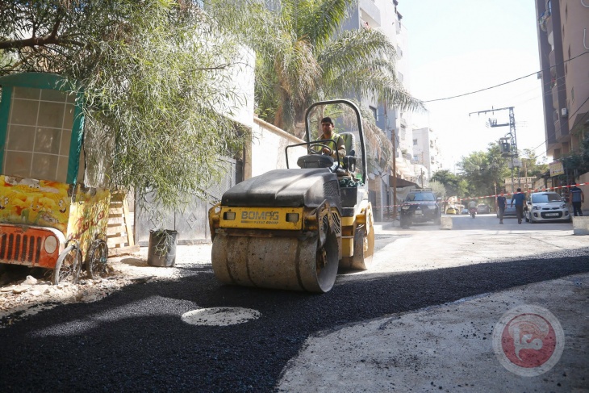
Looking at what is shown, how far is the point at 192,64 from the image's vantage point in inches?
195

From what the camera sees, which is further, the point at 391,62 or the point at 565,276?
the point at 391,62

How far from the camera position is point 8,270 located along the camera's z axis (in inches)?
185

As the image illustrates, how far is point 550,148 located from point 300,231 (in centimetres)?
3593

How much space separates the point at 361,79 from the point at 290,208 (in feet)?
35.6

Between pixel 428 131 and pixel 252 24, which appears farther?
pixel 428 131

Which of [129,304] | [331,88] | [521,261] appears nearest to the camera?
[129,304]

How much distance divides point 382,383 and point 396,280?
105 inches

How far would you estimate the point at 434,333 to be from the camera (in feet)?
8.87

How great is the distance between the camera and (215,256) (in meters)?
4.04

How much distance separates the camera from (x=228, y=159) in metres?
9.40

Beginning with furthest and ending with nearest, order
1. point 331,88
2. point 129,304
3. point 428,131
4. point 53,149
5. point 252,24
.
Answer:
1. point 428,131
2. point 331,88
3. point 252,24
4. point 53,149
5. point 129,304

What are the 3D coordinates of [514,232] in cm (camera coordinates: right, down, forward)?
(642, 106, 1132)

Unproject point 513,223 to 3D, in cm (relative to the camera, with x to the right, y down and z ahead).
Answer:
(1009, 123, 1784)

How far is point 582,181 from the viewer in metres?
19.9

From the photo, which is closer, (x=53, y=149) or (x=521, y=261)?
(x=53, y=149)

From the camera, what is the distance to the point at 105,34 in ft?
14.5

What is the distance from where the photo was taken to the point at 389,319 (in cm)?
310

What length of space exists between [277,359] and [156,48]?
378 centimetres

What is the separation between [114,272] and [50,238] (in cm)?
112

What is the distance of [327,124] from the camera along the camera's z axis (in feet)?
18.7

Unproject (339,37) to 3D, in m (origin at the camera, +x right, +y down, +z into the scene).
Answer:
(1.56, -5.52, 13.46)

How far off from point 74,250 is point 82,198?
67 cm
